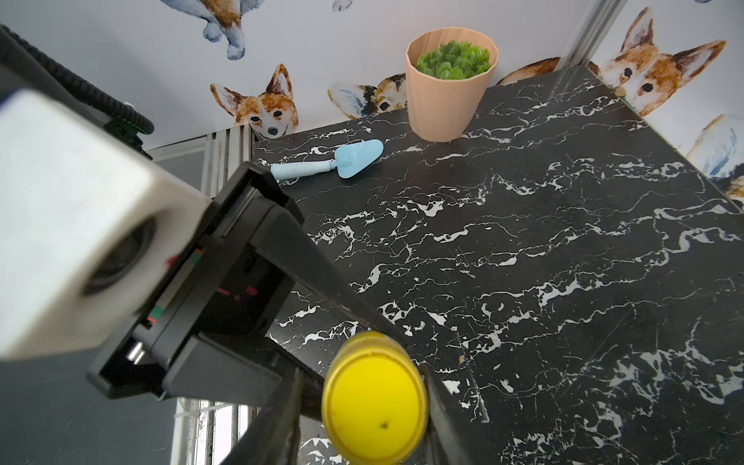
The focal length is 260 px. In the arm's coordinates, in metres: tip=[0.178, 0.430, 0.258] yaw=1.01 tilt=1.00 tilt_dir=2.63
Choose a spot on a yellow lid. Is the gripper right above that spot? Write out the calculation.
Yellow lid: pixel (374, 403)
Going straight down, the gripper lands at: (363, 384)
Error right in the image: about 0.005 m
Error up in the image: about -0.005 m
Image right, in the arm's axes = (cos(yaw), sin(yaw)) = (cos(1.01), sin(1.01)) = (0.532, 0.847)
Image up, in the arm's axes = (-sin(yaw), cos(yaw)) = (-0.847, 0.532)
Move = error right * image right + error up * image up = 0.005 * (0.532, 0.847) + (-0.005) * (-0.847, 0.532) = (0.007, 0.002) m
Goal = tip + move = (0.178, 0.430) + (0.007, 0.002) = (0.185, 0.432) m
Distance to move = sqrt(0.007^2 + 0.002^2) = 0.007 m
Lined up (within 0.02 m)? 0.007 < 0.02, so yes
